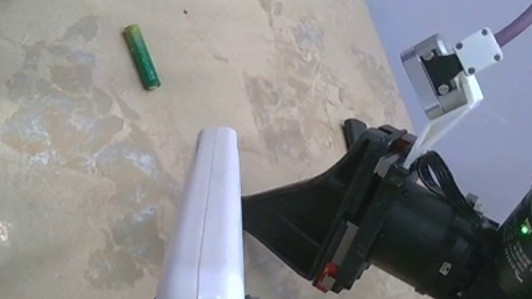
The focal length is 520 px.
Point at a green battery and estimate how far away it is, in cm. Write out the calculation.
Position in the image: (133, 36)
Edges: (129, 26), (153, 87)
Size in pixels = √((153 - 129)² + (87 - 26)²) = 66 px
Physical size ≈ 4.4 cm
Depth = focal length × physical size / size in pixels = 520 × 4.4 / 66 = 34.7 cm
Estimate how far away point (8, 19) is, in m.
0.278
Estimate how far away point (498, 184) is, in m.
0.733
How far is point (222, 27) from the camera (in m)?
0.437
